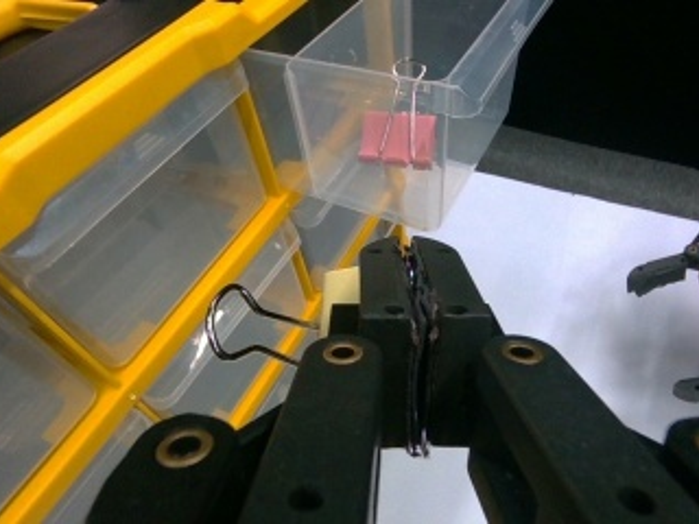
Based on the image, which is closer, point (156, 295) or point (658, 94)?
point (156, 295)

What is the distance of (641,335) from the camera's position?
16.10 inches

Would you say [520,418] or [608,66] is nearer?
[520,418]

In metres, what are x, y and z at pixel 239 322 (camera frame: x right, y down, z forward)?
(-0.055, 0.030, 0.237)

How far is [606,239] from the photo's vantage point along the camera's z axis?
0.478 metres

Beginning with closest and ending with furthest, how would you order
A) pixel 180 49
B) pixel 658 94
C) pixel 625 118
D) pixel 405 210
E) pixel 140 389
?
pixel 180 49 < pixel 140 389 < pixel 405 210 < pixel 658 94 < pixel 625 118

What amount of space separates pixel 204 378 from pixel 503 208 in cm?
39.1

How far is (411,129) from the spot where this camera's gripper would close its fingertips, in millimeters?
97

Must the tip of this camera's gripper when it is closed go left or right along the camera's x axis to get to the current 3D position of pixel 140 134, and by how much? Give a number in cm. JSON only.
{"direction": "left", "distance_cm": 8.4}

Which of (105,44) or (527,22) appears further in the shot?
(527,22)

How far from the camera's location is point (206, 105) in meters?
0.184

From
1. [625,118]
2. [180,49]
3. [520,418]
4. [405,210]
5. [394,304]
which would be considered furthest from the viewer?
[625,118]

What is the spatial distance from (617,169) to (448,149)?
135.3 centimetres

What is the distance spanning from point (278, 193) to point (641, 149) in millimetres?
1306

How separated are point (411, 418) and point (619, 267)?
0.450 metres

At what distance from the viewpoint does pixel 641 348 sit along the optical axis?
40.1 cm

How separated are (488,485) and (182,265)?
0.562 ft

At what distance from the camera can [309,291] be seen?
319mm

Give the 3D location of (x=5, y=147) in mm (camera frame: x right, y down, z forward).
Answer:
(-96, -32, 134)

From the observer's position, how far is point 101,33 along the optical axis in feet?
0.593

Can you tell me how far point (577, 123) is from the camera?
127.0cm

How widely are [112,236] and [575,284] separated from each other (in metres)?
0.411

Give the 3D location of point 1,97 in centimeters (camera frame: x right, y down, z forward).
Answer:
(-11.4, -5.4, 15.7)

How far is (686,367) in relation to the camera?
0.385 metres

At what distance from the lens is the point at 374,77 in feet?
0.580

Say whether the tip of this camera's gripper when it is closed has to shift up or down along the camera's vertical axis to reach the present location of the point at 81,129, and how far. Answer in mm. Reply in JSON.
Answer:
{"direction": "up", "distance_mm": 48}

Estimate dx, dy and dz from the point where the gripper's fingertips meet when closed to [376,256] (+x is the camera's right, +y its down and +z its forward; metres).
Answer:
(-0.006, -0.009, -0.004)
